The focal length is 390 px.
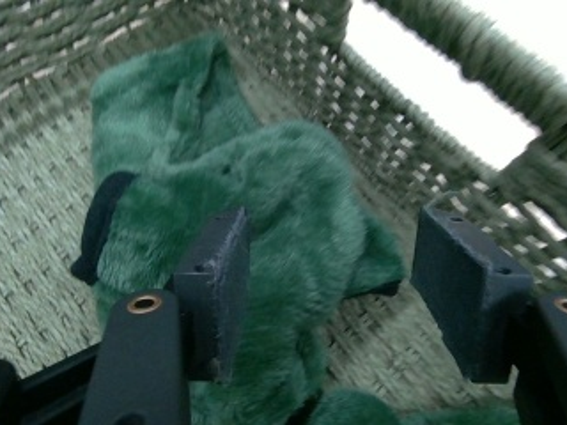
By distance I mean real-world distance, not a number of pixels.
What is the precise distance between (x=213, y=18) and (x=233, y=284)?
0.732ft

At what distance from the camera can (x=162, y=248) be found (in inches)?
5.77

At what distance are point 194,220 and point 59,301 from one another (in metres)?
0.101

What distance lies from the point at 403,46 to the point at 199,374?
0.811 ft

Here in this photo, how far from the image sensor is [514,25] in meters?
0.258

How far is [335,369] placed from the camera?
7.06 inches

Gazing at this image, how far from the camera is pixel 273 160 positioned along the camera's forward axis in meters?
0.149

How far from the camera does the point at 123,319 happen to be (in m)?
0.064

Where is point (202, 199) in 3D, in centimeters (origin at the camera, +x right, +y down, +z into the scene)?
(-3.1, -0.5, 15.0)

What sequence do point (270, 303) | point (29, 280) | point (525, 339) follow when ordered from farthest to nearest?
point (29, 280)
point (270, 303)
point (525, 339)

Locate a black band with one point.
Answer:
(96, 227)

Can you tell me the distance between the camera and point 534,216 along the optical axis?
131 millimetres

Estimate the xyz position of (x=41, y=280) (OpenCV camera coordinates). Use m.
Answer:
(-0.124, 0.035, 0.201)

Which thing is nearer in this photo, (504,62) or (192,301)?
(192,301)

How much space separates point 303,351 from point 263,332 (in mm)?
22

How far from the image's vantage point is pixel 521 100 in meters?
0.103

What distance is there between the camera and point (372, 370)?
178 millimetres

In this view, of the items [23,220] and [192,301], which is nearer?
[192,301]
